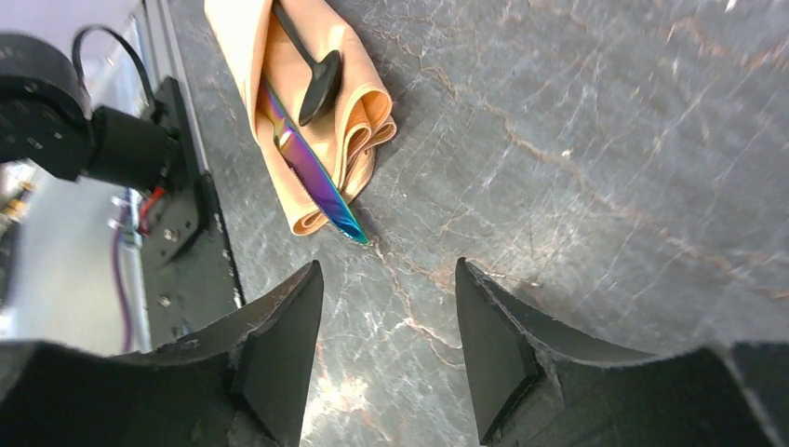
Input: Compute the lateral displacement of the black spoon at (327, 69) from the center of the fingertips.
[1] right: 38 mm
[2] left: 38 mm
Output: 2
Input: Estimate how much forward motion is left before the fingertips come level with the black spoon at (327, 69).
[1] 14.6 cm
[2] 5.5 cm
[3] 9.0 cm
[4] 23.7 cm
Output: 1
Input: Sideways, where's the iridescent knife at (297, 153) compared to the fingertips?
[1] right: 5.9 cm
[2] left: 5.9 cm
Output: 2
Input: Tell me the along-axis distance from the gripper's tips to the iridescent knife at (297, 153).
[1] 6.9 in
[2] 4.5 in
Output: 2
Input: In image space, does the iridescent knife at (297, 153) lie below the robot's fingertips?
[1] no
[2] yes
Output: 1
